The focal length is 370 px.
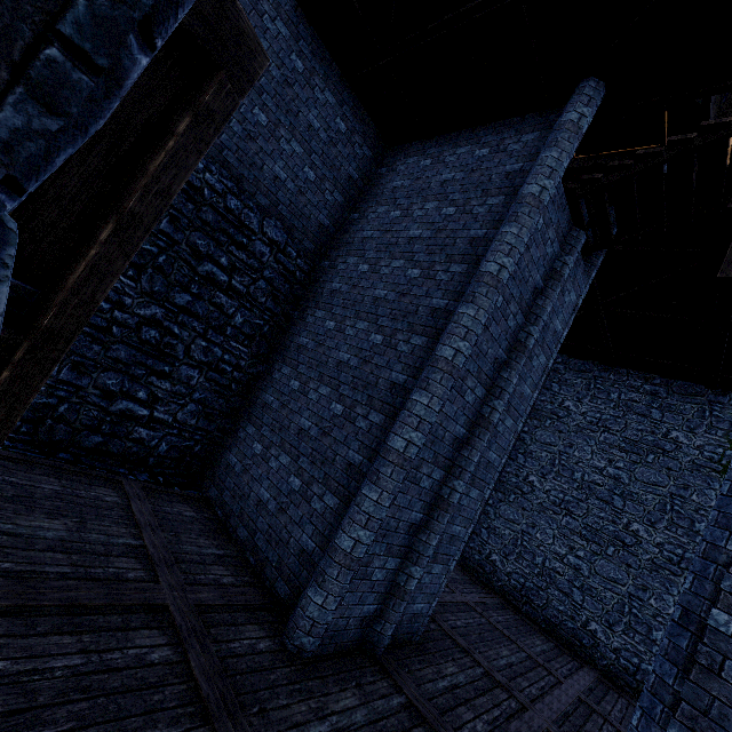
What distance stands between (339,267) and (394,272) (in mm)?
1865

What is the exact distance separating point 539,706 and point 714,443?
10377 millimetres

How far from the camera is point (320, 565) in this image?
16.5 ft

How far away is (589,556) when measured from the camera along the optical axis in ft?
41.2

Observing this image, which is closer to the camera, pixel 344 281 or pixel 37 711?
pixel 37 711

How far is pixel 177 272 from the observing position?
7.00 m

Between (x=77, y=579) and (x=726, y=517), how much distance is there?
7118 mm

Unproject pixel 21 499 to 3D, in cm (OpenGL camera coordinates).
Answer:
(-442, -171, -469)

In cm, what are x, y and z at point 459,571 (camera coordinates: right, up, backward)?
(345, -761, -1356)

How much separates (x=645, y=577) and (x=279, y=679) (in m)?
12.6

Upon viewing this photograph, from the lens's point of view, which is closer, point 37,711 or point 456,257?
point 37,711

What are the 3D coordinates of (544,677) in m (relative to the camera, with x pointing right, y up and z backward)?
(4.09, -7.13, -8.37)

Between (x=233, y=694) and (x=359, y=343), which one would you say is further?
(x=359, y=343)

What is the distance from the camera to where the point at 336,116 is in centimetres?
879

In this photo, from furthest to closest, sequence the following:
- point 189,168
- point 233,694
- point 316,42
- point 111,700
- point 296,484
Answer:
point 316,42
point 296,484
point 233,694
point 111,700
point 189,168

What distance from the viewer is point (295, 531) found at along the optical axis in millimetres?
6000

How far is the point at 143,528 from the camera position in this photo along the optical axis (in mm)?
5434

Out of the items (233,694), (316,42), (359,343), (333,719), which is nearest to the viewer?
(233,694)

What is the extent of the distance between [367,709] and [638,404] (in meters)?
14.0

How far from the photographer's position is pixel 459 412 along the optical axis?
226 inches

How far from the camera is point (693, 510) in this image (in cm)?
1155

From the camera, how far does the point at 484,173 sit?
721 cm

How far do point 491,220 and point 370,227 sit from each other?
10.5 ft
